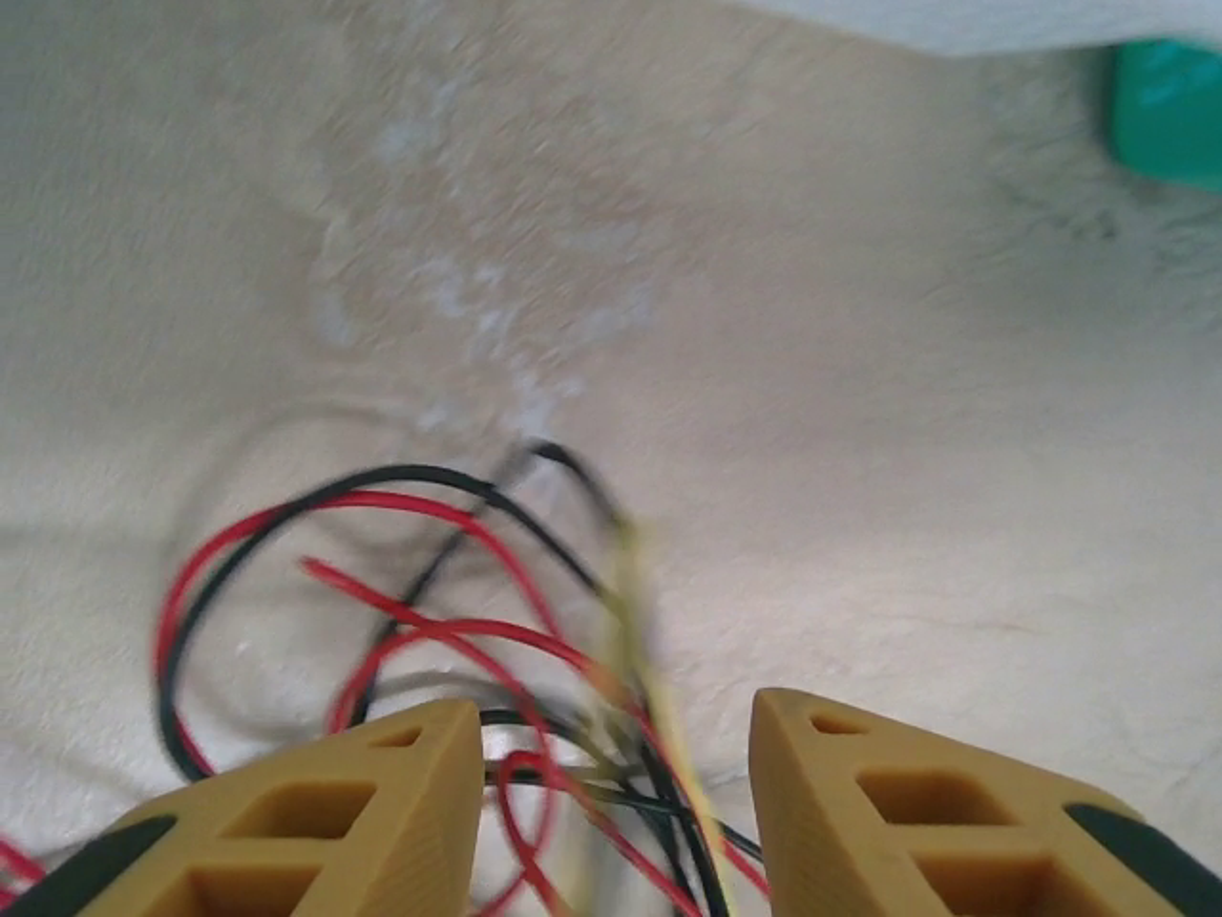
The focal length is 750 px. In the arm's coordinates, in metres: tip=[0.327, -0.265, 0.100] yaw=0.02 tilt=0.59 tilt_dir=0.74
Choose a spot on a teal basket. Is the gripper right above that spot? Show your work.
Teal basket: at (1169, 81)
Where the gripper would land: (443, 581)
Gap right in the image ≈ 0.210 m
Gap up in the image ≈ 0.136 m
Image right, in the arm's axes = (cos(yaw), sin(yaw)) = (cos(0.02), sin(0.02)) = (1.000, 0.020)
Image up, in the arm's axes = (-sin(yaw), cos(yaw)) = (-0.020, 1.000)
Move = gap right × image right + gap up × image up = 0.210 × (1.000, 0.020) + 0.136 × (-0.020, 1.000) = (0.207, 0.140) m
Goal = tip + move = (0.327, -0.265) + (0.207, 0.140) = (0.534, -0.125) m
Distance to move = √(0.207² + 0.140²) = 0.250 m
Lined up (within 0.02 m)? 0.250 ≥ 0.02, so no
